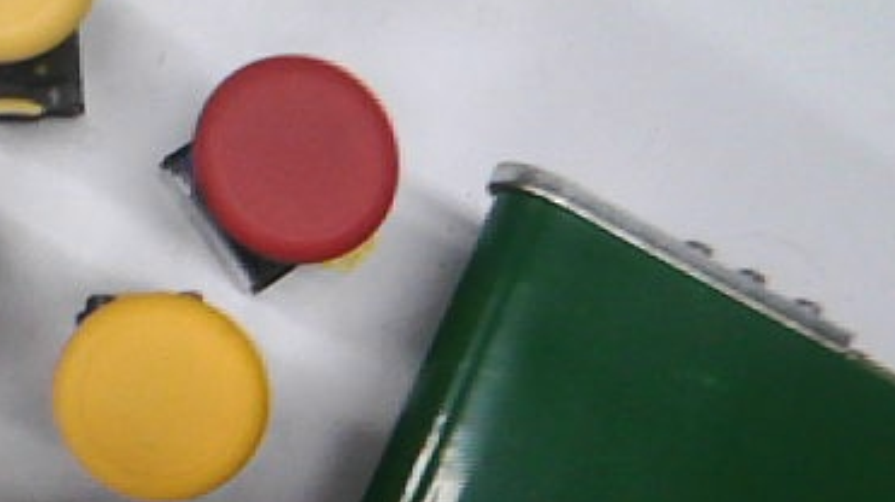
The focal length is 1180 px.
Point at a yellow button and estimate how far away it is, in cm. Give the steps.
Pixel: (162, 401)
Opposite edges: (54, 397), (268, 397)
Size in pixels = 268 - 54 = 214 px
Physical size ≈ 3.8 cm
Depth = focal length * physical size / size in pixels = 1180 * 3.8 / 214 = 21.0 cm
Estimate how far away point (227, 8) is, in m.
0.28
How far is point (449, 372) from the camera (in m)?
0.23
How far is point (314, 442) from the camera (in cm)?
29.5
